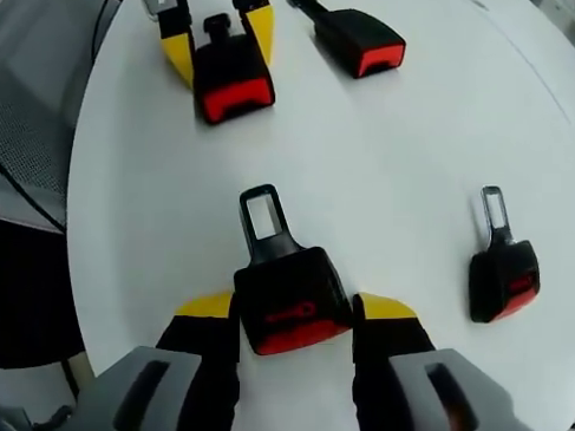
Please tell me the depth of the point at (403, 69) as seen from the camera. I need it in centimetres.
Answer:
17.4
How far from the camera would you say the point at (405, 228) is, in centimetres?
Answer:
13.8
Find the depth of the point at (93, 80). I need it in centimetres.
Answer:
18.8
